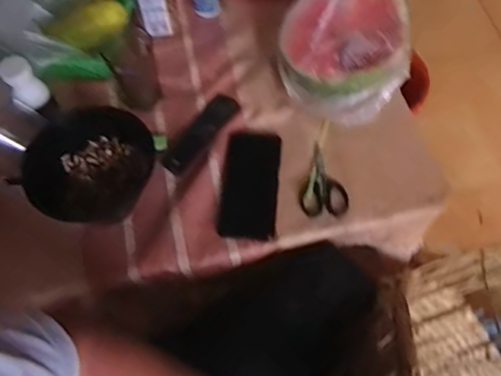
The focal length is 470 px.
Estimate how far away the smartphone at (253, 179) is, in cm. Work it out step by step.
Opposite edges: (251, 132), (244, 238)
Actual span parallel to the image plane ≈ 15.0 cm
Span in pixels = √((251 − 244)² + (238 − 132)²) = 106 px
Distance from the camera = focal length × actual span ÷ span in pixels = 470 × 15.0 ÷ 106 = 66.5 cm
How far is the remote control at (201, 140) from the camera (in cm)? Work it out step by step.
Opposite edges: (232, 97), (167, 169)
Actual span parallel to the image plane ≈ 14.5 cm
Span in pixels = √((232 − 167)² + (169 − 97)²) = 97 px
Distance from the camera = focal length × actual span ÷ span in pixels = 470 × 14.5 ÷ 97 = 70.3 cm
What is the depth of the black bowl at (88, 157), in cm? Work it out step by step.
Opposite edges: (21, 165), (154, 164)
Actual span parallel to the image plane ≈ 18.4 cm
Span in pixels = √((154 − 21)² + (165 − 164)²) = 133 px
Distance from the camera = focal length × actual span ÷ span in pixels = 470 × 18.4 ÷ 133 = 65.0 cm
